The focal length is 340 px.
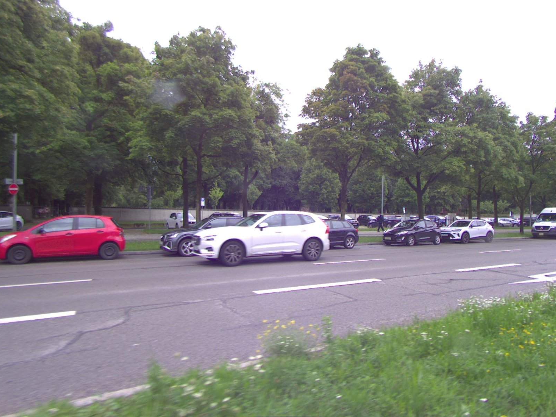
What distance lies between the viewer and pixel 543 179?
3550 centimetres

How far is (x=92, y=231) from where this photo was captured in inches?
462

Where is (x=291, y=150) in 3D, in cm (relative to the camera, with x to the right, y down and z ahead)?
(92, -382, 2362)

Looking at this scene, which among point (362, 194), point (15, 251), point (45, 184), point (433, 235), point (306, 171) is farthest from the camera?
point (45, 184)

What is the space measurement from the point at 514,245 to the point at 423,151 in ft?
32.6

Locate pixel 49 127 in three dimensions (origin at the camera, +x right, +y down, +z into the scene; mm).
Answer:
(-9468, -3212, 14504)

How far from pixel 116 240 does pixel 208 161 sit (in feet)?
46.4

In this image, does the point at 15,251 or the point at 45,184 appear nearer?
the point at 15,251

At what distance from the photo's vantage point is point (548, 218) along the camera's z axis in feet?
91.1

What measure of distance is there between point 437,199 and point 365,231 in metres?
57.1

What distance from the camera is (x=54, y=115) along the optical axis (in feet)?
40.8

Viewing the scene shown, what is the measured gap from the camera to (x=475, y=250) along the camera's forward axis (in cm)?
1440

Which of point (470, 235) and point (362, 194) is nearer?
point (470, 235)

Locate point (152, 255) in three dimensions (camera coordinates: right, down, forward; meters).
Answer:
(-4.44, 1.61, 12.23)

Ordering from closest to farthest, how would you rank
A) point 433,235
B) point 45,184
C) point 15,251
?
point 15,251, point 433,235, point 45,184

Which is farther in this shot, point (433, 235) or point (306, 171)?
point (306, 171)

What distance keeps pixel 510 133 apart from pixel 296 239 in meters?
23.9

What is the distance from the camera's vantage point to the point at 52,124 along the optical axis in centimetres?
1462

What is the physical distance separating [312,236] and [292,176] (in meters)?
58.2

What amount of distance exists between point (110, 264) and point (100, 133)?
1645cm

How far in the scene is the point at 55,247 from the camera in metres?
11.2

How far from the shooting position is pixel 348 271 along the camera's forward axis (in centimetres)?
847

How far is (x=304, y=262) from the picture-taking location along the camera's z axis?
10.7 meters
